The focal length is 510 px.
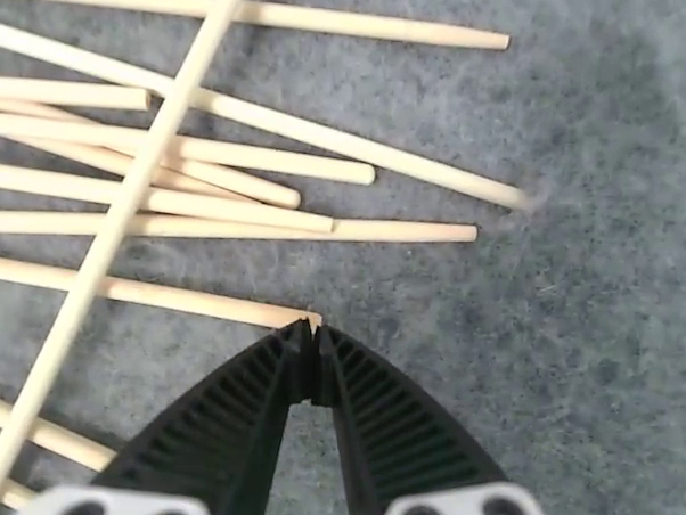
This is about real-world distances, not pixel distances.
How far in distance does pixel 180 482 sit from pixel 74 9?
0.131 meters

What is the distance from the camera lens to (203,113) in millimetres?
142

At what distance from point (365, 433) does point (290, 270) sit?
0.059m

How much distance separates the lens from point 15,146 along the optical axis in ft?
0.455

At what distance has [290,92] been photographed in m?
0.144

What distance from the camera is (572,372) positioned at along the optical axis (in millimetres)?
141

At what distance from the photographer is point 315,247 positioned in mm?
141

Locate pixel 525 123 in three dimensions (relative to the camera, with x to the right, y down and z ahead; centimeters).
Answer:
(5.2, -3.8, 14.6)

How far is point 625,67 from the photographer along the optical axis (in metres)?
0.148

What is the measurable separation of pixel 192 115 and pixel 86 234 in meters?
0.042

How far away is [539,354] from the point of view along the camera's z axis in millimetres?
141

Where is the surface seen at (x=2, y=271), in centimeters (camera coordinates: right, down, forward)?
(-8.7, 0.4, 13.3)

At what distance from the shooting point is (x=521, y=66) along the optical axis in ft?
0.482

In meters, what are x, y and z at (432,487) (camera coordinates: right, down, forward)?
(0.014, 0.035, 0.079)

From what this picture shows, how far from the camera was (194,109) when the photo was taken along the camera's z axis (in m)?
0.142

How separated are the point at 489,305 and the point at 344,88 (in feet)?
0.240

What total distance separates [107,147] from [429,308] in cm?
9.6

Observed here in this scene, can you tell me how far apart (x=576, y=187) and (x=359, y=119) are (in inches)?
2.52
